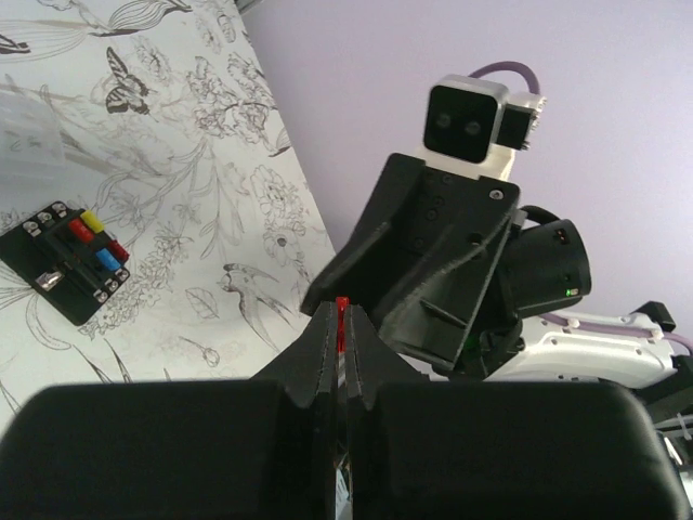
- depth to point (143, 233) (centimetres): 42
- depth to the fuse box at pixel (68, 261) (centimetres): 32
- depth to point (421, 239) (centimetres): 22
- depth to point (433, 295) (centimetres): 20
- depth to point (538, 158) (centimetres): 73
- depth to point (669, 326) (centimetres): 41
